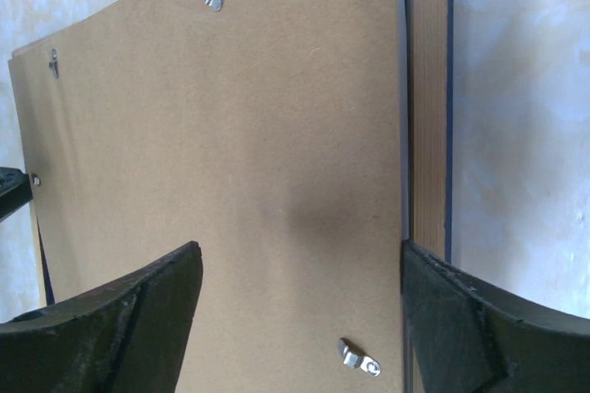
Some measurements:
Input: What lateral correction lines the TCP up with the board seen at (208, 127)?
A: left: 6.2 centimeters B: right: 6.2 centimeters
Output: A
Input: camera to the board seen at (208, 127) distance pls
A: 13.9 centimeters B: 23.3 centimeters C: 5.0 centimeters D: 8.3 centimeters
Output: B
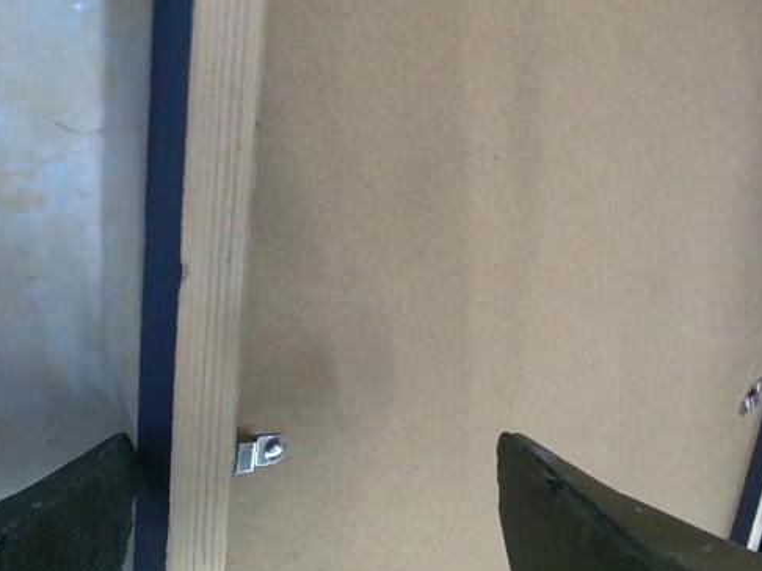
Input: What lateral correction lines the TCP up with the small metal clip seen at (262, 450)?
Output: Left: 1.3 centimeters
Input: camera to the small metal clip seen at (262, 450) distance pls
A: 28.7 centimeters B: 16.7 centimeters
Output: B
